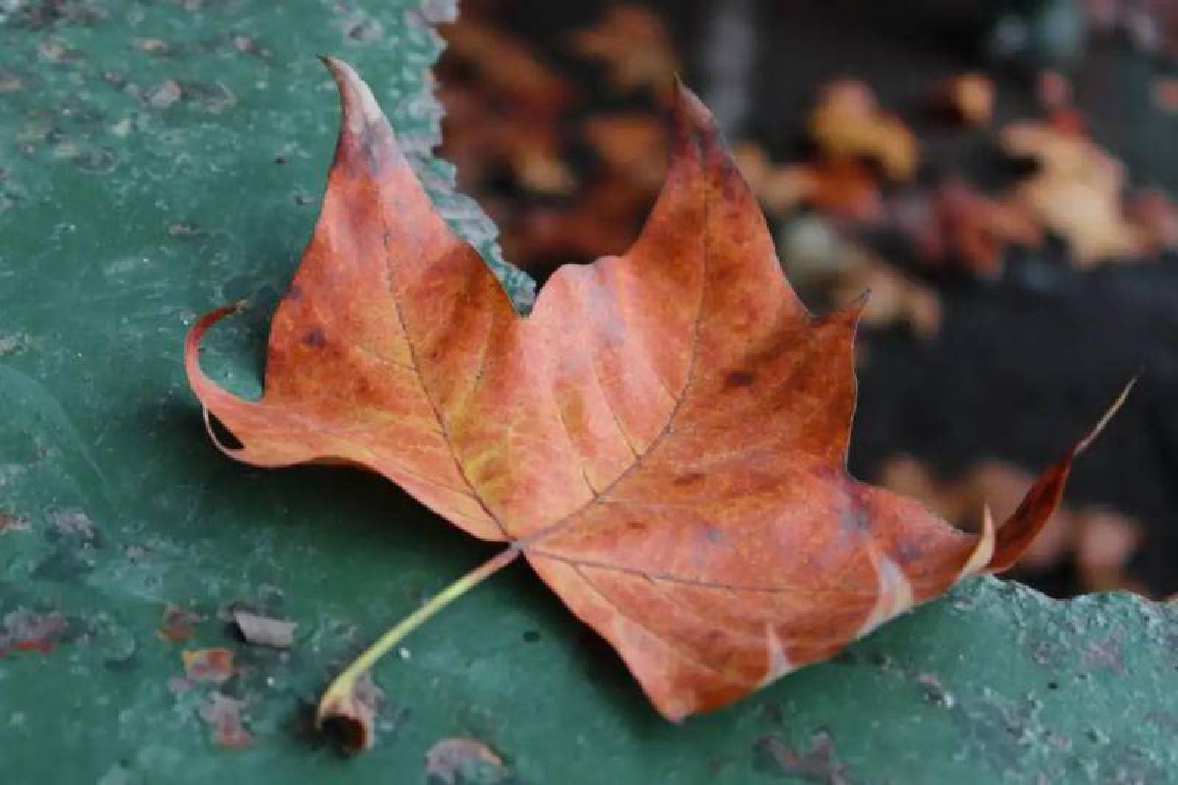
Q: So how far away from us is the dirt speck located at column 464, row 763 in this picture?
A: approximately 36.2 cm
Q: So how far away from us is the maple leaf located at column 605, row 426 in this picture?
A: approximately 40.3 cm
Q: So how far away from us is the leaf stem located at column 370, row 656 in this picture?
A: approximately 36.4 cm
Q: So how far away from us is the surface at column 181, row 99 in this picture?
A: approximately 50.1 cm
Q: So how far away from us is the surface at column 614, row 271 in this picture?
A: approximately 41.7 cm
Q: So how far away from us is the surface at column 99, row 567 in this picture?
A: approximately 38.4 cm
